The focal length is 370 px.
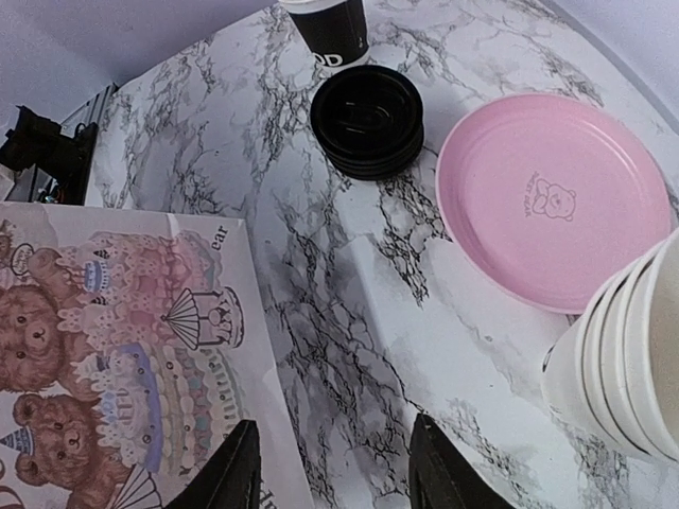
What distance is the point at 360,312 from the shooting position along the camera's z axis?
27.3cm

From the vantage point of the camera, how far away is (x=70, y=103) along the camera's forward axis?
60.1 centimetres

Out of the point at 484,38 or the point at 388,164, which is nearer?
the point at 388,164

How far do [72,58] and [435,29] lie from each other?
2.143ft

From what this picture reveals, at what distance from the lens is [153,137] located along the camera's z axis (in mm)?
451

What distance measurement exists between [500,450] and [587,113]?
28.5 centimetres

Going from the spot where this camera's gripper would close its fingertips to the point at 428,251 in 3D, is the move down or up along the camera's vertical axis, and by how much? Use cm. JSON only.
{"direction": "up", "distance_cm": 5.2}

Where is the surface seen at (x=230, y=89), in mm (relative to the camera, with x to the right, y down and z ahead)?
(-132, -214, 438)

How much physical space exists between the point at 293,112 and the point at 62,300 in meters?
0.309

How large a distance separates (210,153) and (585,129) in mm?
389

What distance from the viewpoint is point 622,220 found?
0.743 feet

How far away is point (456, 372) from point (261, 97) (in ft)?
1.200

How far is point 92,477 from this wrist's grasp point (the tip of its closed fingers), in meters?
0.123

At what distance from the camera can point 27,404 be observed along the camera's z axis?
115 millimetres

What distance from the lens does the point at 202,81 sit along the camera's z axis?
47.2 centimetres

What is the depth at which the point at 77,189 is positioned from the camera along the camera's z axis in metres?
0.457

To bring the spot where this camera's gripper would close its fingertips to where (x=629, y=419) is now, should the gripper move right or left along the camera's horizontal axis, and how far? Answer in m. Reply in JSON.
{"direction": "right", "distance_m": 0.096}

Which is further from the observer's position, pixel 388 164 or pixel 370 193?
pixel 370 193

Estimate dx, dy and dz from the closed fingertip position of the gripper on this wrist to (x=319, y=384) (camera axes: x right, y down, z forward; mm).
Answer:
(-9, 46, 166)

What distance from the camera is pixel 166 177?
1.328 ft

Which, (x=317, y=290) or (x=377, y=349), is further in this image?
(x=317, y=290)

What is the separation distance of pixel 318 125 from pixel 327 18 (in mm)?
133

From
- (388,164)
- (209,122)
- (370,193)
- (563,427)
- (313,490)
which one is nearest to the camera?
(563,427)

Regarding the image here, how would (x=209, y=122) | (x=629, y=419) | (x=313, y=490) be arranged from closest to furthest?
(x=629, y=419)
(x=313, y=490)
(x=209, y=122)

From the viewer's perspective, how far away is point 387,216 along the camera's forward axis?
298 millimetres

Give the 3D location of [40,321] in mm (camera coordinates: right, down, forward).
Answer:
(-140, 34, 136)

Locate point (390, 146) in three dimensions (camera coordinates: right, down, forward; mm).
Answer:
(45, -79, 266)
